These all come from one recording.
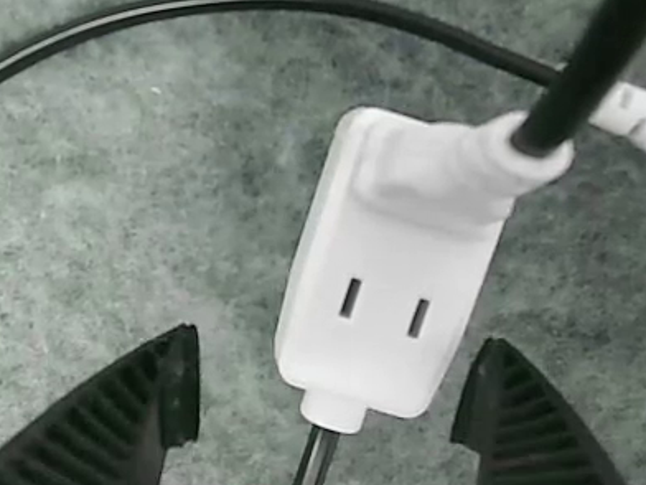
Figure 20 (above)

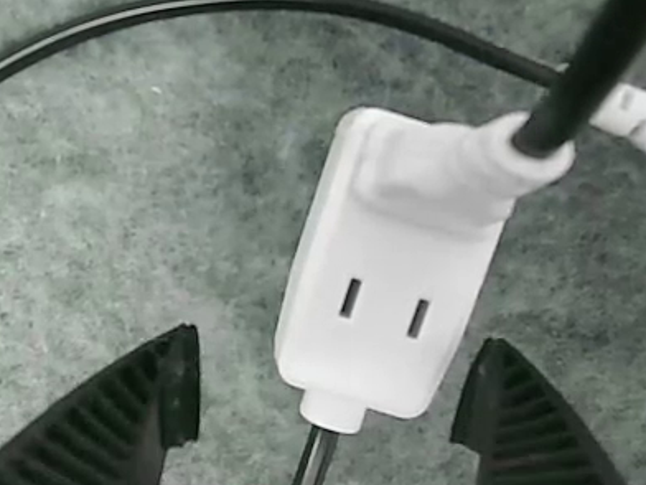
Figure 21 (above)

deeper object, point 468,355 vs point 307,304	point 468,355
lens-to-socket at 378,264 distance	12.4 cm
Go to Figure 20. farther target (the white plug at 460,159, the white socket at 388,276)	the white socket
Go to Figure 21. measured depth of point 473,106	14.0 cm
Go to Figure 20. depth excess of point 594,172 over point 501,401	2.9 cm
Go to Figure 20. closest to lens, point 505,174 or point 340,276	point 505,174
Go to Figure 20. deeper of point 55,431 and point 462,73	point 462,73
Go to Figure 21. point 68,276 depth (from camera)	14.4 cm
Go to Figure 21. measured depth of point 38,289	14.4 cm
